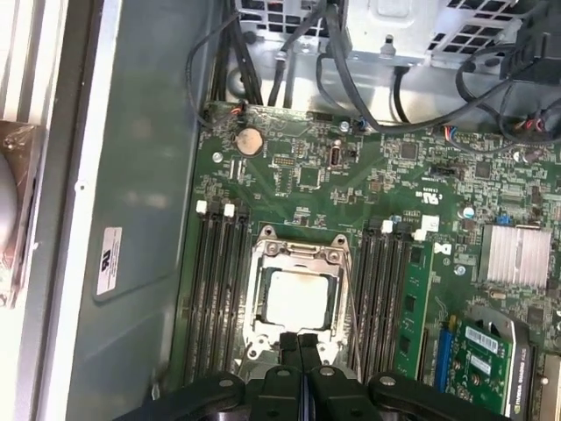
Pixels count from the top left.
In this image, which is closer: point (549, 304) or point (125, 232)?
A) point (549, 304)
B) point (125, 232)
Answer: B
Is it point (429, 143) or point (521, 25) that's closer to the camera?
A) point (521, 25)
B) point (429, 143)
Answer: A
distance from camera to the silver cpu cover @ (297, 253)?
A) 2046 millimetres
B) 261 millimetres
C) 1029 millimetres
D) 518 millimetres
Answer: B
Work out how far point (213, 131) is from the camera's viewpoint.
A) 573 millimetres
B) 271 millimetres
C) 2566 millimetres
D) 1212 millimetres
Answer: B
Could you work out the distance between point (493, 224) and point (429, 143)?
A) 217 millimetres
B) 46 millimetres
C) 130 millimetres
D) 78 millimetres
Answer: D
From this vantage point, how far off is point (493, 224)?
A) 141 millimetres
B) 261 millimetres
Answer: B
